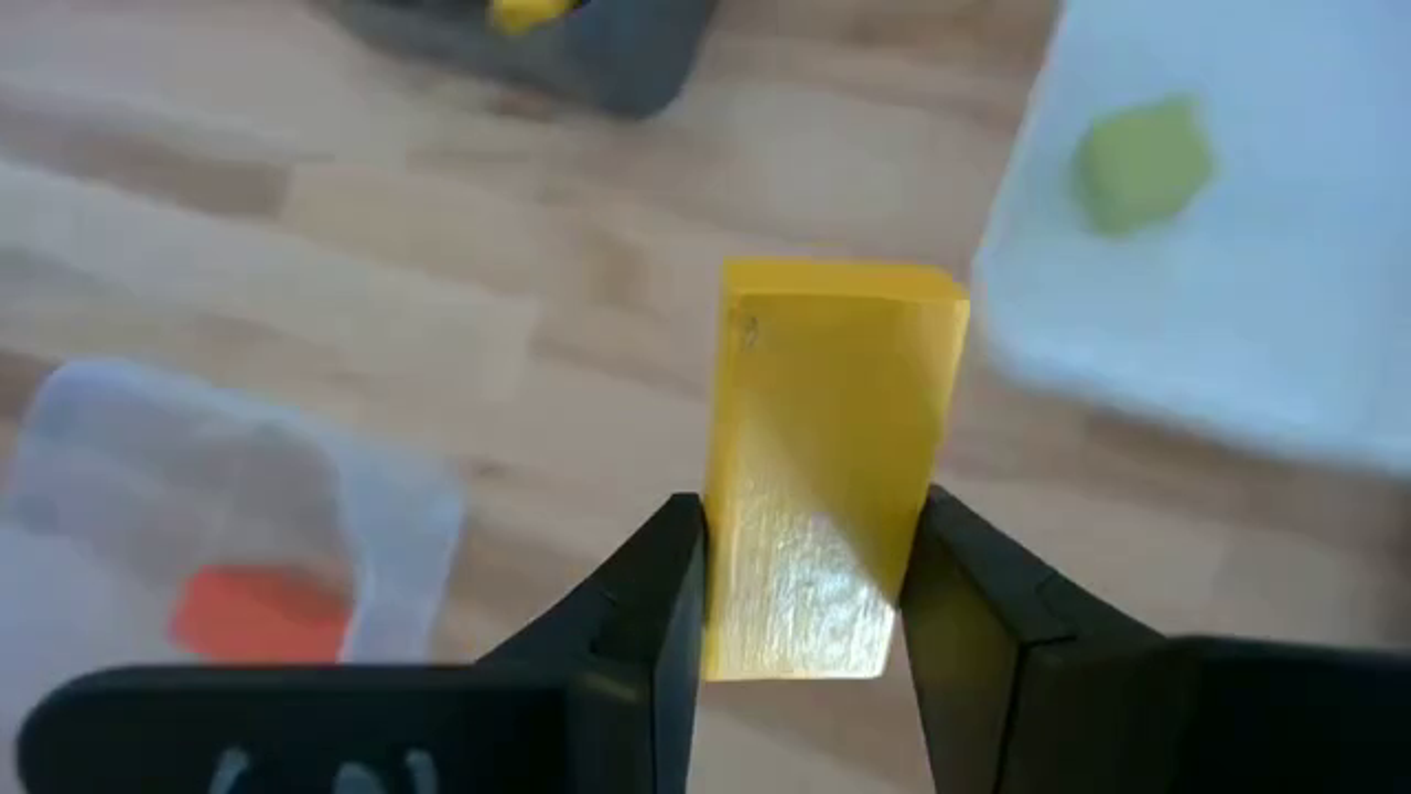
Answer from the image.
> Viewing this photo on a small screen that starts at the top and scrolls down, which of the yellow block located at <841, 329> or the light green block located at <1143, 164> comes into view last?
the yellow block
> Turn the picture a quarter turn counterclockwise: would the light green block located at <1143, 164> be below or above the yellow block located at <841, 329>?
above
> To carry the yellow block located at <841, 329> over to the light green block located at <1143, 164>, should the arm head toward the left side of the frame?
no
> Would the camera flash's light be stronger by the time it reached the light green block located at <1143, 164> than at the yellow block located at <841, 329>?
no
